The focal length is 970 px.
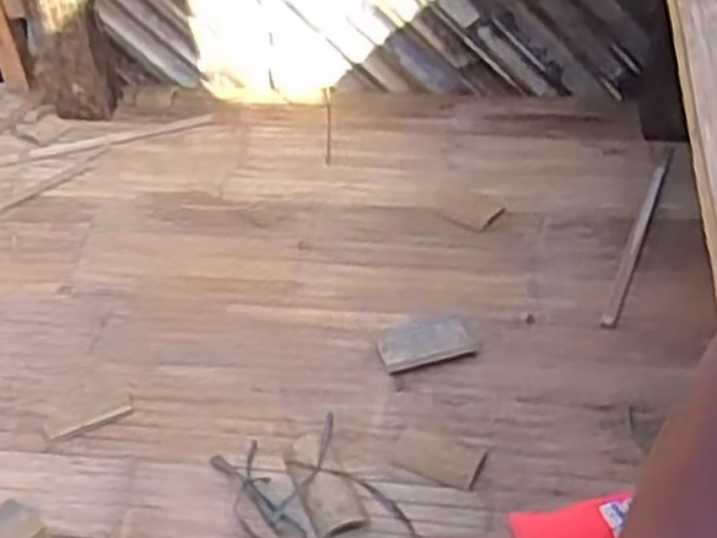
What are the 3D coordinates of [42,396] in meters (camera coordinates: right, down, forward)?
(-0.448, 0.180, 1.364)

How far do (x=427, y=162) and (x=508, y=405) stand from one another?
0.55 m

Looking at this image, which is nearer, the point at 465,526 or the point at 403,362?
the point at 465,526

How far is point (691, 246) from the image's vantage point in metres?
1.49

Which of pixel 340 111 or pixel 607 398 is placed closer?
pixel 607 398

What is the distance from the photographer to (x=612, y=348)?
1352 millimetres

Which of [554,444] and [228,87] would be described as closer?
[554,444]

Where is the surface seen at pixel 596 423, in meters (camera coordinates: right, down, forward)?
(0.307, 0.199, 1.257)

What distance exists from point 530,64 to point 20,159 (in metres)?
0.97

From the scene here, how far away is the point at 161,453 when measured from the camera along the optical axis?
127.9 cm

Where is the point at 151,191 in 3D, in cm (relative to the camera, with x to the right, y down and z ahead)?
(-36.6, -13.8, 170.7)

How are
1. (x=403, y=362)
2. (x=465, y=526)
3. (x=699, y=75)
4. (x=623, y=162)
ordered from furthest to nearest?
(x=623, y=162)
(x=403, y=362)
(x=465, y=526)
(x=699, y=75)

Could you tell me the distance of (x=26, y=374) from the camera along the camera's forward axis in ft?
4.59

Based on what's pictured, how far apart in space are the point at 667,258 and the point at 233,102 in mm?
898

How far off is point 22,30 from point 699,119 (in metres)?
1.50

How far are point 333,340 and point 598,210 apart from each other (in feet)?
1.68

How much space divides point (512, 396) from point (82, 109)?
1051 millimetres

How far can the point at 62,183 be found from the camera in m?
1.75

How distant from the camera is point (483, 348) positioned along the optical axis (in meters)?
1.38

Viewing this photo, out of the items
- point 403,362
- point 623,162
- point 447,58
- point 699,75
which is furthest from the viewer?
point 447,58

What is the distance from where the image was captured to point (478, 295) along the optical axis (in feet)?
4.77

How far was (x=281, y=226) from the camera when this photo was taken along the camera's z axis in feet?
5.30

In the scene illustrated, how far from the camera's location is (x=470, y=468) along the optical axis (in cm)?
122.1
